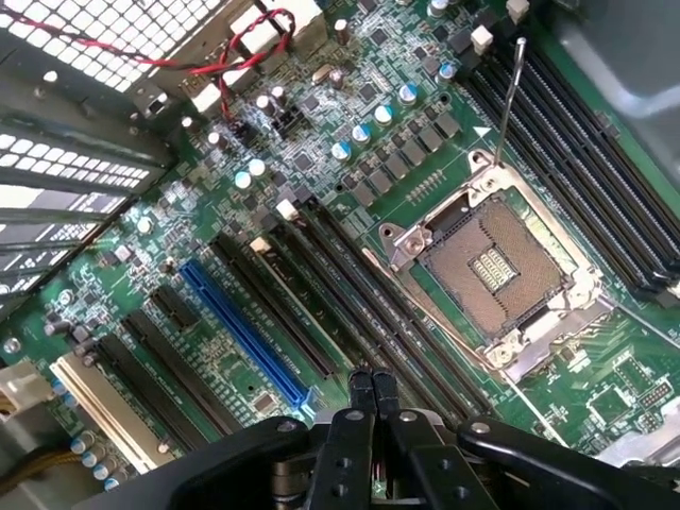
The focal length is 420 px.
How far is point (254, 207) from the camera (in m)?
0.21
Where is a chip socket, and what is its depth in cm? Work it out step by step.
Pixel: (490, 262)
Edges: (458, 225), (532, 314)
Size in the image = sqrt((532 - 458)**2 + (314 - 225)**2) = 116 px
Physical size ~ 5.7 cm
Depth = focal length * physical size / size in the image = 420 * 5.7 / 116 = 20.6 cm
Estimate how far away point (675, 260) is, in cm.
19.6
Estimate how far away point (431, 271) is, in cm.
20.6
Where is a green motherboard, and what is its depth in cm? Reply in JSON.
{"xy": [606, 381], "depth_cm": 20.7}
